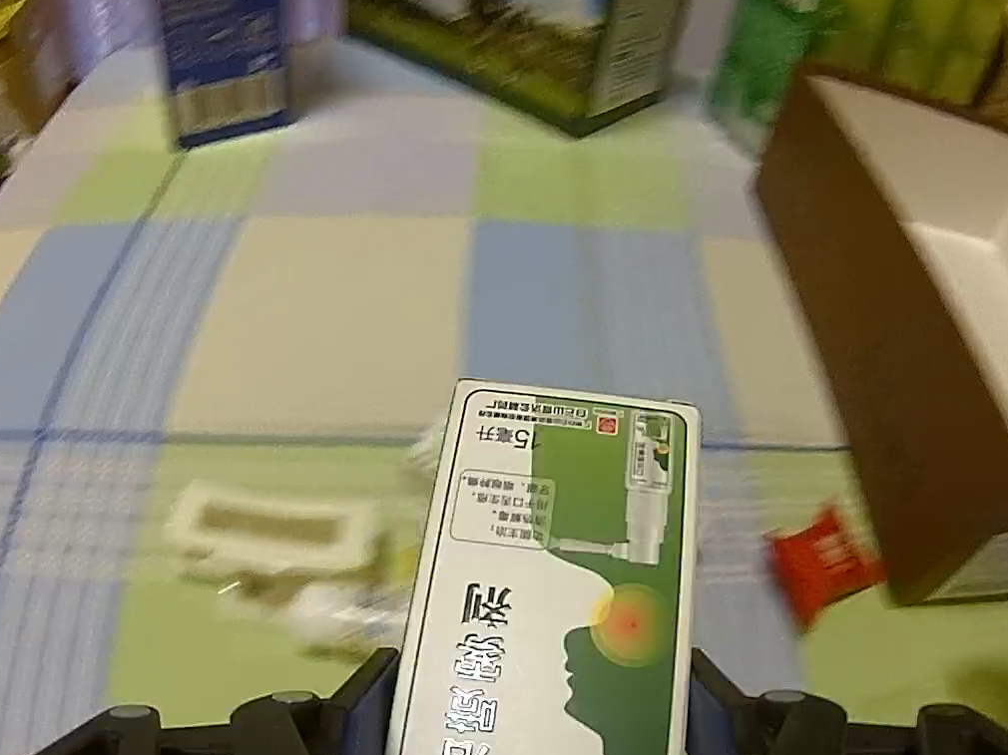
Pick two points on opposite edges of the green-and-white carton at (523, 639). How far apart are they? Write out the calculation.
Physical span ≈ 5.3 cm
Edges: (407, 630), (688, 654)
Apparent span = √((688 - 407)² + (654 - 630)²) = 282 px
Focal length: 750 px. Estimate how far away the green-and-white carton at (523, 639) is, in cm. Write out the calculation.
Depth = focal length · physical span / apparent span = 750 · 5.3 / 282 = 14.1 cm
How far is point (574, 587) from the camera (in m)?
0.141
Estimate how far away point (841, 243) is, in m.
0.381
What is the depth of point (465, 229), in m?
0.440
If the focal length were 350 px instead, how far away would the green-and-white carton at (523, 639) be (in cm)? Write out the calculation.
Depth = focal length · physical span / apparent span = 350 · 5.3 / 282 = 6.6 cm
